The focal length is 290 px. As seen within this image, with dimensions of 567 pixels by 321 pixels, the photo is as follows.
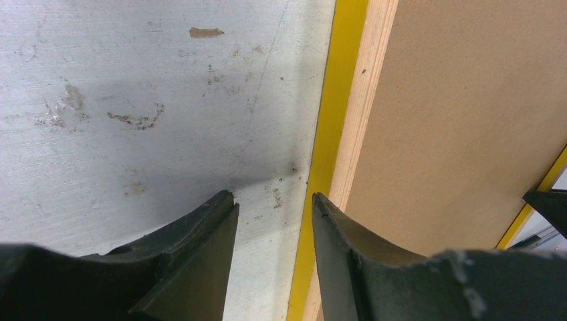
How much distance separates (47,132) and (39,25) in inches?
1.38

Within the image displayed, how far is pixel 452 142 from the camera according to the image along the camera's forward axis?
0.215 m

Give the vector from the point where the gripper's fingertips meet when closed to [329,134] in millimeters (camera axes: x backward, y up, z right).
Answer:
(-9, 33, 31)

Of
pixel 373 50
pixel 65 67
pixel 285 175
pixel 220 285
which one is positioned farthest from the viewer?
pixel 285 175

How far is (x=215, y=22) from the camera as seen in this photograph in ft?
0.348

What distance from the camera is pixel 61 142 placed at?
0.104 metres

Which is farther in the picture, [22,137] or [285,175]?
[285,175]

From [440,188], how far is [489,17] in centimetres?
13.3

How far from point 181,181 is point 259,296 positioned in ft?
0.409

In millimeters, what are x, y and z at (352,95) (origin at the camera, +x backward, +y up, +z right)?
(-150, 35, 37)

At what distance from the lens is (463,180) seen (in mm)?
257

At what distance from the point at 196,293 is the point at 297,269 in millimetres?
141

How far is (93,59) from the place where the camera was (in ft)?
0.312

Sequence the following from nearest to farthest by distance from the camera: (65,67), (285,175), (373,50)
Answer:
(65,67) → (373,50) → (285,175)

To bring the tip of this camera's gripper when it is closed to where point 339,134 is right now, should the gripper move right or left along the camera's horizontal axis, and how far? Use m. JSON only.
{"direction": "right", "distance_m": 0.037}

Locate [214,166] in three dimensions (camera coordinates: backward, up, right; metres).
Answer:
(-0.139, -0.001, -0.032)

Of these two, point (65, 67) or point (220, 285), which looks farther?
point (220, 285)

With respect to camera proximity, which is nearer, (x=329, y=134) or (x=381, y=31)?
(x=381, y=31)

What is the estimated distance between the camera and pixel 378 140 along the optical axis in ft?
0.577

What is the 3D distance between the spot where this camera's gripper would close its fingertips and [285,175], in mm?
18

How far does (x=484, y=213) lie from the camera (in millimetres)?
320

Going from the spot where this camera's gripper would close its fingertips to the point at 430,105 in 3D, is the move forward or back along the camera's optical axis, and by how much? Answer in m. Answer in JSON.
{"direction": "forward", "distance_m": 0.032}

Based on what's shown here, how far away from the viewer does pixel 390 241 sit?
0.249 m

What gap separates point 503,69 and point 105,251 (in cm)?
26.5

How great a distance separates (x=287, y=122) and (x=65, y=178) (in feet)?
0.316

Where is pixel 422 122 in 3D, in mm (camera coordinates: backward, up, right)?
(-186, 27, 91)

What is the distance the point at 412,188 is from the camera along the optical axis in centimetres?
22.4
